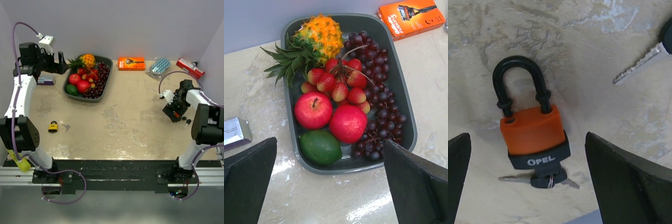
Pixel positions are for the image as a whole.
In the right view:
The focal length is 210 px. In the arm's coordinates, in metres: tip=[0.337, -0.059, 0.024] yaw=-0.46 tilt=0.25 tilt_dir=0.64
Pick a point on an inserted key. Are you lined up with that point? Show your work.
Inserted key: pixel (541, 181)
Spot straight below the gripper: (527, 136)
Gap right in the picture ≈ 0.013 m
Gap up in the picture ≈ -0.060 m
Picture right, in the arm's axes = (cos(yaw), sin(yaw)) = (cos(-0.46), sin(-0.46)) = (0.896, -0.444)
Picture up, in the arm's axes = (-sin(yaw), cos(yaw)) = (0.444, 0.896)
Move = gap right · picture right + gap up · picture up = 0.013 · (0.896, -0.444) + (-0.060) · (0.444, 0.896) = (-0.015, -0.060) m
New position = tip + move = (0.337, -0.059) + (-0.015, -0.060) = (0.322, -0.119) m
Length of the move = √((-0.015)² + (-0.060)²) = 0.062 m
Lined up (within 0.02 m)? 0.062 ≥ 0.02, so no
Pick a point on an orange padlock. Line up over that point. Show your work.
Orange padlock: pixel (532, 132)
Spot straight below the gripper: (527, 136)
Gap right in the picture ≈ 0.004 m
Gap up in the picture ≈ 0.008 m
Picture right, in the arm's axes = (cos(yaw), sin(yaw)) = (cos(-0.46), sin(-0.46)) = (0.896, -0.444)
Picture up, in the arm's axes = (-sin(yaw), cos(yaw)) = (0.444, 0.896)
Move = gap right · picture right + gap up · picture up = 0.004 · (0.896, -0.444) + 0.008 · (0.444, 0.896) = (0.007, 0.005) m
New position = tip + move = (0.337, -0.059) + (0.007, 0.005) = (0.344, -0.054) m
Length of the move = √(0.007² + 0.005²) = 0.009 m
Lined up already (within 0.02 m)? 0.009 < 0.02, so yes
